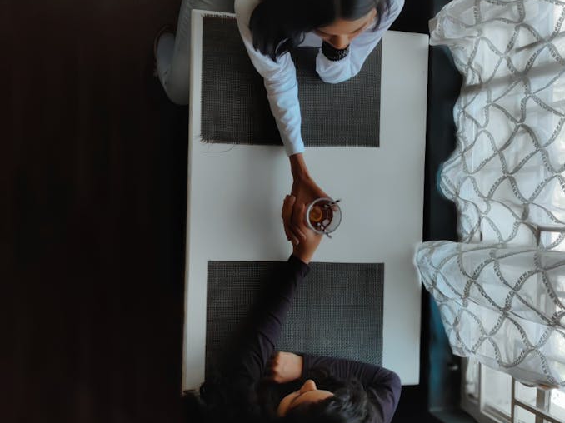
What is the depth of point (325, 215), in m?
1.235
